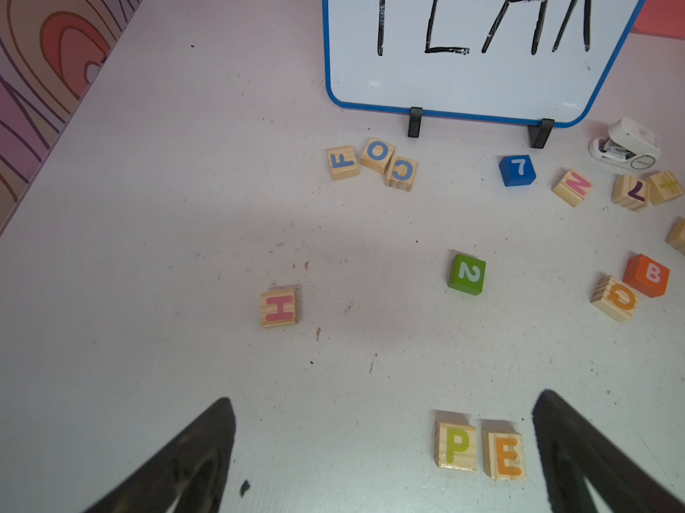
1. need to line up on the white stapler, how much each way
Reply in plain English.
11.5 inches right and 1.6 inches up should do it.
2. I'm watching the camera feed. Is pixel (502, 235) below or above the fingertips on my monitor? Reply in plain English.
In the photo, pixel (502, 235) is above the fingertips.
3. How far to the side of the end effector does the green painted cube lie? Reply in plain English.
Something like 3.6 inches right.
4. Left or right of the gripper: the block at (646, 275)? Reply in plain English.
Pretty sure it's right.
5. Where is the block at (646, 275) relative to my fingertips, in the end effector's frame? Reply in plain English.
In the end effector's frame, the offset from the fingertips to the block at (646, 275) is 10.7 inches right, 2.3 inches down and 7.2 inches forward.
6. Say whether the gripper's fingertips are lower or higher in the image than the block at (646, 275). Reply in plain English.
In the image, the gripper's fingertips appear lower than the block at (646, 275).
